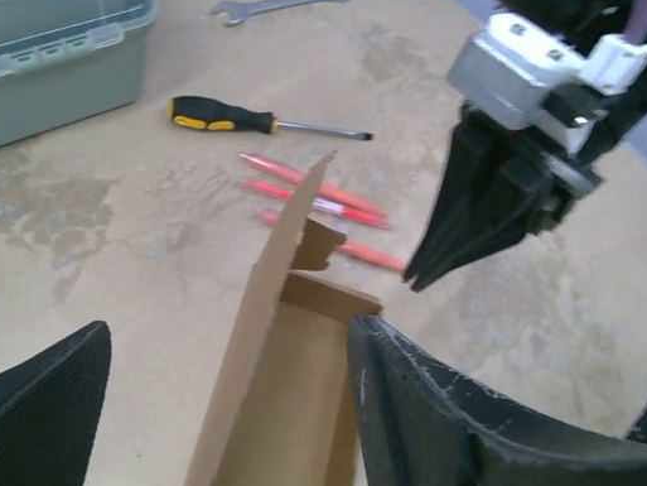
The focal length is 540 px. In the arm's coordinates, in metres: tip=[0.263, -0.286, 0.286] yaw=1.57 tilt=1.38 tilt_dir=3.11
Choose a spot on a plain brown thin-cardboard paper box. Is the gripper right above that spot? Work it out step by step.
Plain brown thin-cardboard paper box: at (270, 476)
Spot straight below the gripper: (198, 466)
Offset right in the image ≈ 0.051 m
Offset up in the image ≈ -0.005 m
Image right, in the arm's axes = (cos(yaw), sin(yaw)) = (cos(1.57), sin(1.57)) = (0.001, 1.000)
Image up, in the arm's axes = (-sin(yaw), cos(yaw)) = (-1.000, 0.001)
Move = offset right · image right + offset up · image up = 0.051 · (0.001, 1.000) + (-0.005) · (-1.000, 0.001) = (0.005, 0.051) m
Goal = tip + move = (0.263, -0.286) + (0.005, 0.051) = (0.268, -0.235) m
Length of the move = √(0.005² + 0.051²) = 0.051 m
Lined up (within 0.02 m)? 0.051 ≥ 0.02, so no
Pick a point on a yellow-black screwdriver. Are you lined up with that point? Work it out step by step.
Yellow-black screwdriver: at (196, 111)
Spot straight below the gripper: (198, 466)
Offset right in the image ≈ -0.021 m
Offset up in the image ≈ 0.294 m
Image right, in the arm's axes = (cos(yaw), sin(yaw)) = (cos(1.57), sin(1.57)) = (0.001, 1.000)
Image up, in the arm's axes = (-sin(yaw), cos(yaw)) = (-1.000, 0.001)
Move = offset right · image right + offset up · image up = -0.021 · (0.001, 1.000) + 0.294 · (-1.000, 0.001) = (-0.294, -0.021) m
Goal = tip + move = (0.263, -0.286) + (-0.294, -0.021) = (-0.031, -0.307) m
Length of the move = √((-0.294)² + (-0.021)²) = 0.295 m
Lined up (within 0.02 m)? 0.295 ≥ 0.02, so no
